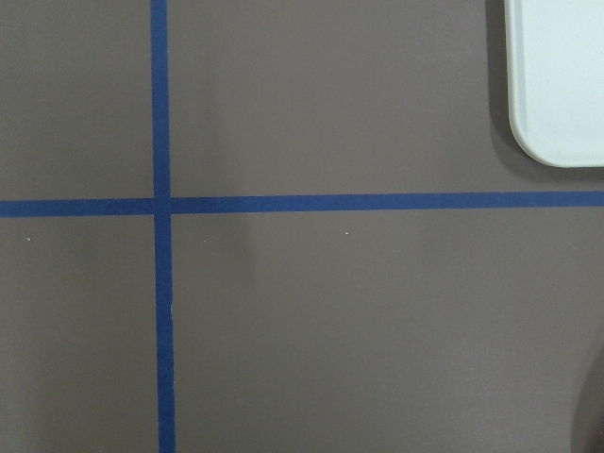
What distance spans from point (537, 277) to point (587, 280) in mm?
34

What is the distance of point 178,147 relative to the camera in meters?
0.27

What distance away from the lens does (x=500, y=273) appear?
0.28 m

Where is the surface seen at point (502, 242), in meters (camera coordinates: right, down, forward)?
(0.127, 0.008, 0.280)

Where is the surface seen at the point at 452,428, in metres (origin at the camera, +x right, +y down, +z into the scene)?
(0.094, 0.125, 0.275)

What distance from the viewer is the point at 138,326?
0.870 feet

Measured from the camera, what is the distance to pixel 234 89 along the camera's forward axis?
272mm

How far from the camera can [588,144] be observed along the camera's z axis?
0.924ft

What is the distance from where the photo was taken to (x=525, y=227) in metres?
0.28

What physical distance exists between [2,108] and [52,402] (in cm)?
18.0

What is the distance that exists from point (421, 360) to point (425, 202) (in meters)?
0.10

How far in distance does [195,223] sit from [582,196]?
0.25m

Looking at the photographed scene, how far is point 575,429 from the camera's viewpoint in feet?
0.92

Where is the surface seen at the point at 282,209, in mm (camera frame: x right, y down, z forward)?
(-12, -12, 272)

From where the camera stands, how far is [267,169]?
27.2 centimetres

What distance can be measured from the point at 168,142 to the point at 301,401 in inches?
7.03

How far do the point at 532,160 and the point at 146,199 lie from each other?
24.5cm

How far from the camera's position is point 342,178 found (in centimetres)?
27.5
